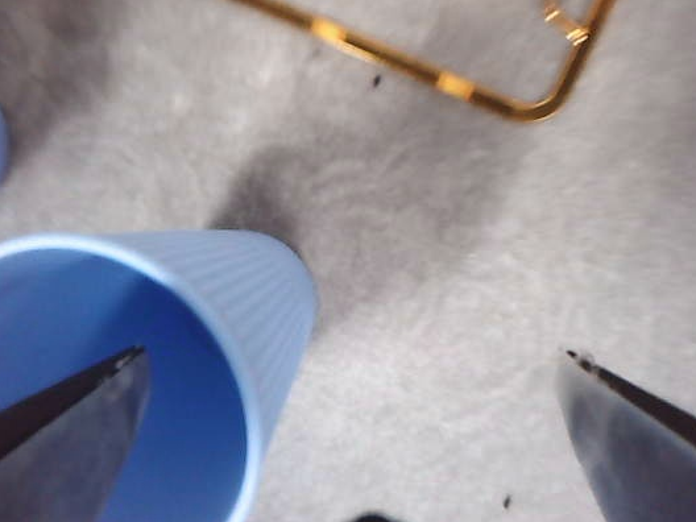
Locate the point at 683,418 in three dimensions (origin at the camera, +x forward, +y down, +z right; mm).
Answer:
(100, 27, 57)

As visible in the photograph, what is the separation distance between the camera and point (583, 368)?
0.122 metres

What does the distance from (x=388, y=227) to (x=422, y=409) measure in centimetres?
7.2

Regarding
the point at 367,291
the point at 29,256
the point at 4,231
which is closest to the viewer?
the point at 29,256

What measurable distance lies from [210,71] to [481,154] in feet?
0.344

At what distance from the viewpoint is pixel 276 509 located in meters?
0.250

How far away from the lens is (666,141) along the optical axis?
199 mm

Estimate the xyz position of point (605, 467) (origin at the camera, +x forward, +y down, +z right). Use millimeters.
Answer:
(113, 39, 49)

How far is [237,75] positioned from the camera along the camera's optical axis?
0.221 meters

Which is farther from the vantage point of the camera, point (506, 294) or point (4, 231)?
point (4, 231)

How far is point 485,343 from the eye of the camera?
0.728 feet

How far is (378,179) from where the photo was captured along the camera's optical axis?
0.218 meters

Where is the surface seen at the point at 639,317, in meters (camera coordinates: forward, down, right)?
(0.211, 0.020, 0.104)

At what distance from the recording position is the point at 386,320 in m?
0.227

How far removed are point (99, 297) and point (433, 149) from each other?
12.1cm

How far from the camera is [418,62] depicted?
0.681ft

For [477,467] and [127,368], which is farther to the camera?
[477,467]

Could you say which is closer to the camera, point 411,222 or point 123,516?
point 123,516

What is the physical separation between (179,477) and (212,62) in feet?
0.474

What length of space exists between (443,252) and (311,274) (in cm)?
5.1

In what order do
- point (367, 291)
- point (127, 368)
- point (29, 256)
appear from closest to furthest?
point (127, 368), point (29, 256), point (367, 291)

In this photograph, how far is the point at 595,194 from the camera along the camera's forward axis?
20.6 centimetres

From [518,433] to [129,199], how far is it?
0.175m
